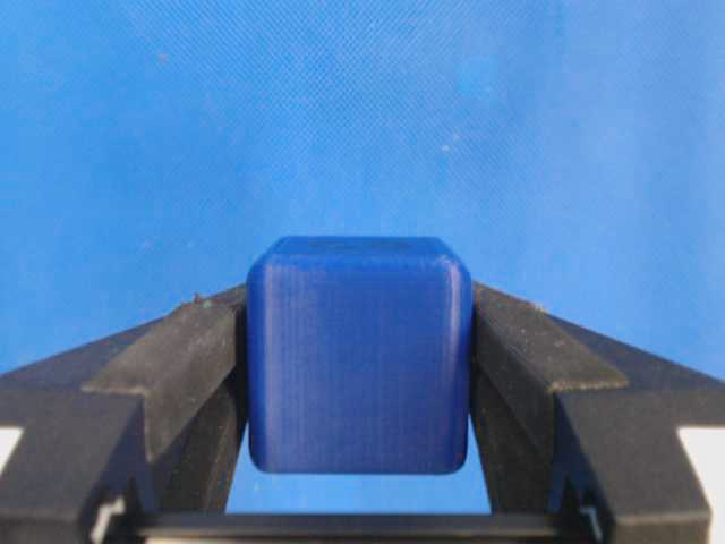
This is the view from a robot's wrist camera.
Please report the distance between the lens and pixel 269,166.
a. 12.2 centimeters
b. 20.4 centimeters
b.
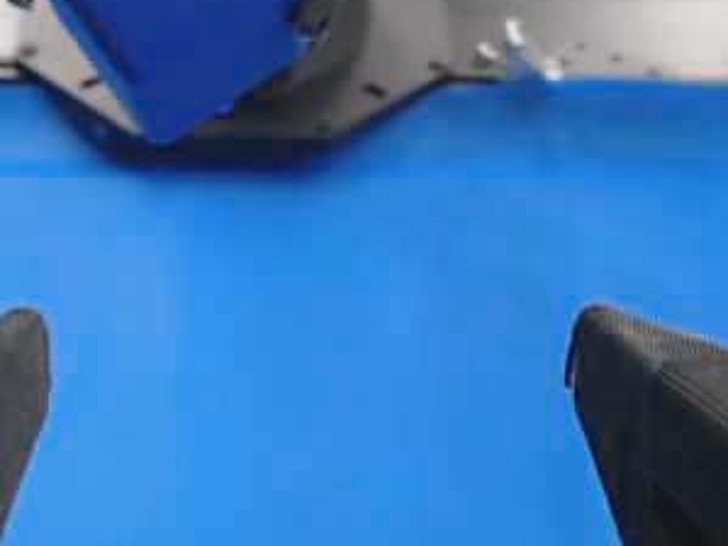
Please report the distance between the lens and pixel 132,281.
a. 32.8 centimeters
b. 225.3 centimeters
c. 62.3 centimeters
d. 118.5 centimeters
c.
